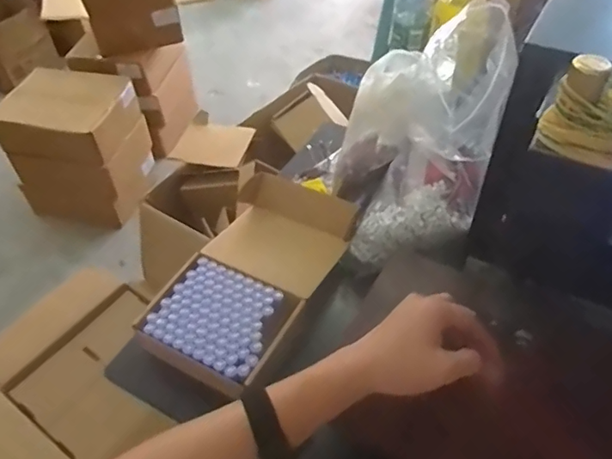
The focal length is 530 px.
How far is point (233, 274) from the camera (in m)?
0.67
